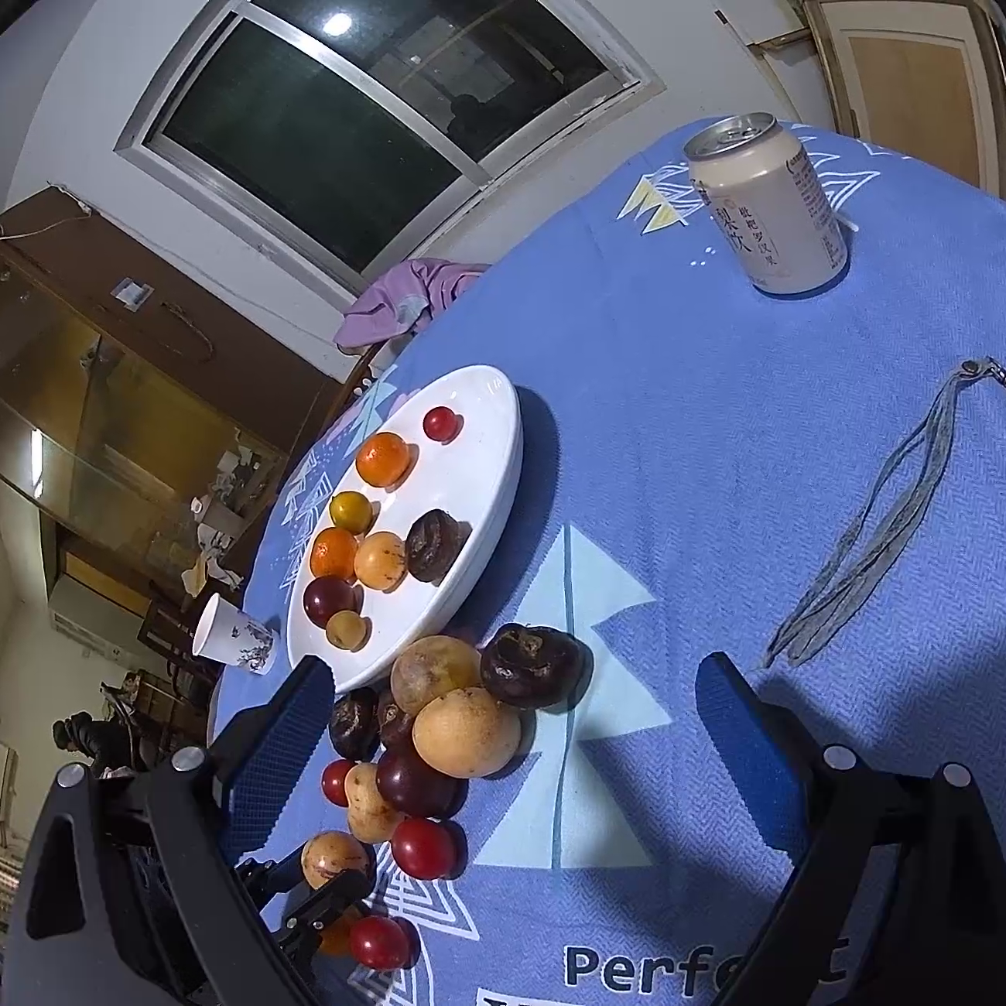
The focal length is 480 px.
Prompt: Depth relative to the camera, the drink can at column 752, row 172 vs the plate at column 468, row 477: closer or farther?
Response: Closer.

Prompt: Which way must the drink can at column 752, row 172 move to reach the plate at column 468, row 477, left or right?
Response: Left.

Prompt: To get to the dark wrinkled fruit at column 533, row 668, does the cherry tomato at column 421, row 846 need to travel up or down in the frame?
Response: Up.

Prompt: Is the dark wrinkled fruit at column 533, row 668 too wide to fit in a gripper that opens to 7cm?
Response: No.

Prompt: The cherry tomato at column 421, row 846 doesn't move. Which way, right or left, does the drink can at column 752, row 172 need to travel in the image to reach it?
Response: Left.

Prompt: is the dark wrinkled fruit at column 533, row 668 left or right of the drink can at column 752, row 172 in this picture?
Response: Left.

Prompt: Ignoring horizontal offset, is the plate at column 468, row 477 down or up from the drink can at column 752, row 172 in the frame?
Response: Down.

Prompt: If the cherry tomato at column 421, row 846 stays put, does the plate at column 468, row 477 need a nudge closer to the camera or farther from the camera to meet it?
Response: Closer.

